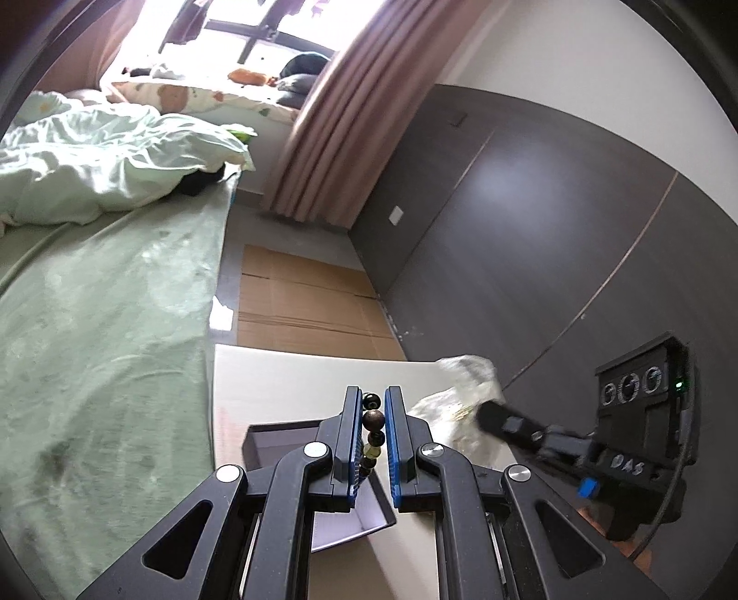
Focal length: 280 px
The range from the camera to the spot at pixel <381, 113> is 122.4 cm.
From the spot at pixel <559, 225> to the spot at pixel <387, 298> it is 85.2 cm.
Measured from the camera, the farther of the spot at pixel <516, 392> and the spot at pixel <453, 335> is the spot at pixel <453, 335>.
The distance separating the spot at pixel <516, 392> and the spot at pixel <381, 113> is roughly 145.5 cm.
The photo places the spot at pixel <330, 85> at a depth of 102.2 cm.
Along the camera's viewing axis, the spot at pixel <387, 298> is 135.3 cm out.
